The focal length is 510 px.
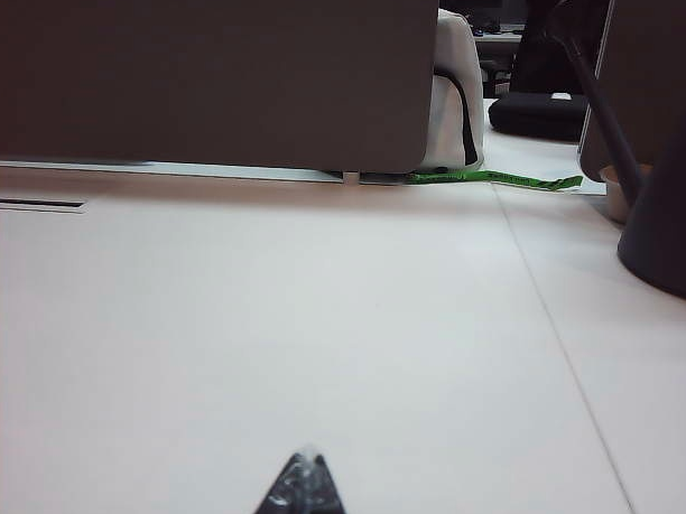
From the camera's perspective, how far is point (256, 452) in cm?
29.7

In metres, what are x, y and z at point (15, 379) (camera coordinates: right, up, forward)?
(-0.223, -0.083, 0.353)

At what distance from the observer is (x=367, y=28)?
2.022ft

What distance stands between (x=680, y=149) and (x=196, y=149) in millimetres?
574

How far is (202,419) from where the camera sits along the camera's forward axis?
12.60 inches

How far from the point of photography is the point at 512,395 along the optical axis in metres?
0.340

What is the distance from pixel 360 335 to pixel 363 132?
36.1 cm

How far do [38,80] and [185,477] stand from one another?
0.631m

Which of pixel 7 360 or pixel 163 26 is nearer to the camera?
pixel 7 360

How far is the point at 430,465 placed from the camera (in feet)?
0.949

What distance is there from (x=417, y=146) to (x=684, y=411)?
0.450 m

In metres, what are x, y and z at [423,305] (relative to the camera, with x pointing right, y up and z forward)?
(0.070, -0.042, 0.440)

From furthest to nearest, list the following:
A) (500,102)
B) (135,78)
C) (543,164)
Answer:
(500,102) > (543,164) > (135,78)

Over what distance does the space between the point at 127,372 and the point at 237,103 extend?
0.426 m

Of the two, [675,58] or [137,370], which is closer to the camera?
[137,370]

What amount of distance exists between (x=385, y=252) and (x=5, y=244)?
394mm

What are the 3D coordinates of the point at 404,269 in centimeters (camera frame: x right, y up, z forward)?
(6.0, -1.2, 49.9)

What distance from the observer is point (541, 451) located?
0.977 ft

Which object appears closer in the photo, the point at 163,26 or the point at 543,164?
the point at 163,26

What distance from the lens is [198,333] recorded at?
0.402m

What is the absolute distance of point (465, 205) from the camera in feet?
2.150

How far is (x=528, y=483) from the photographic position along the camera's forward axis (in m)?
0.278

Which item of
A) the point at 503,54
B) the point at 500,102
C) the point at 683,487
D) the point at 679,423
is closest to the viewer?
the point at 683,487
